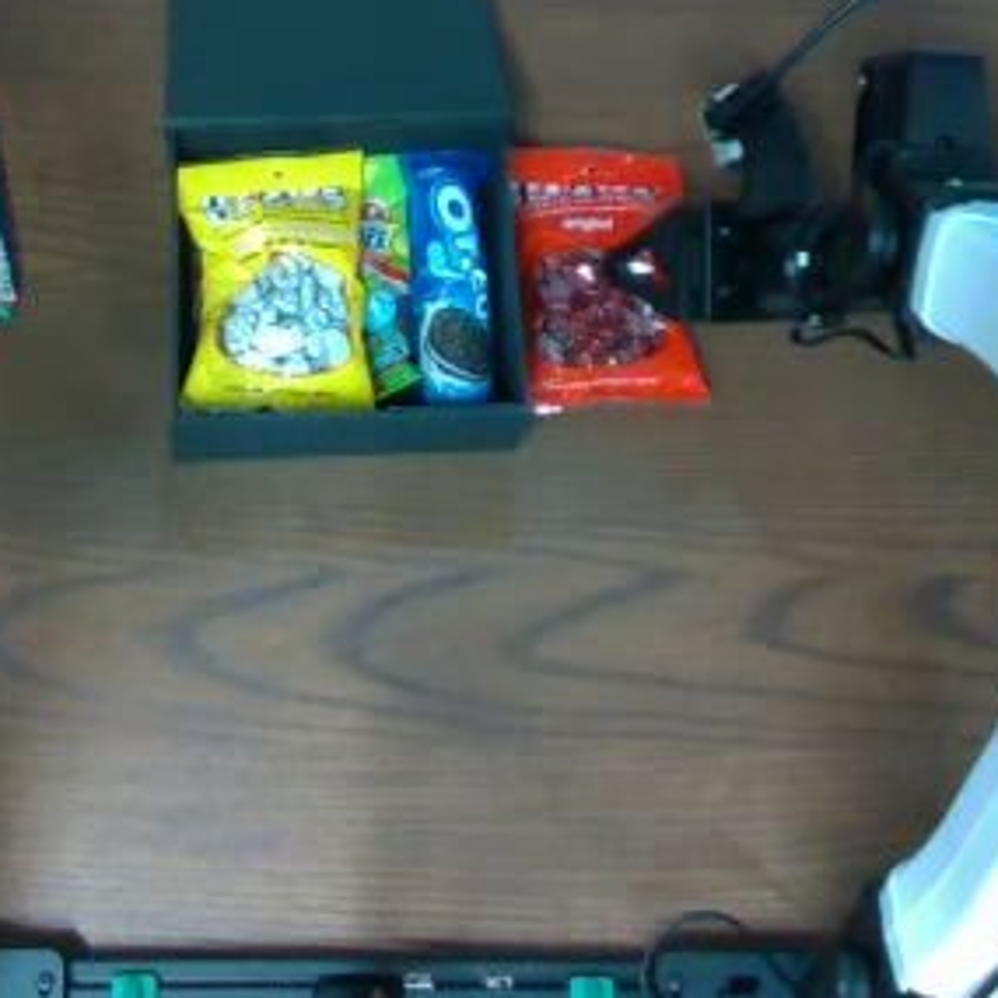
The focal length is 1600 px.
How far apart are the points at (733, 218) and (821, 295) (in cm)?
6.2
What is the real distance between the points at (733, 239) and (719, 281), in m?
0.025
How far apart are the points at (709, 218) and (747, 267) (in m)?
0.035
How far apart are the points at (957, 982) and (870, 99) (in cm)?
41.5
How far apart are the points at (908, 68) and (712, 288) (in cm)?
14.6
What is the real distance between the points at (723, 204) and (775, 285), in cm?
5.1
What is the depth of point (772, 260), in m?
0.841
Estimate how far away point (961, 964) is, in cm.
64.3
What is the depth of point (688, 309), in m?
0.874
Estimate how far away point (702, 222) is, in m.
0.848
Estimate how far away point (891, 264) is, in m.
0.725
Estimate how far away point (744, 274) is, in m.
0.856
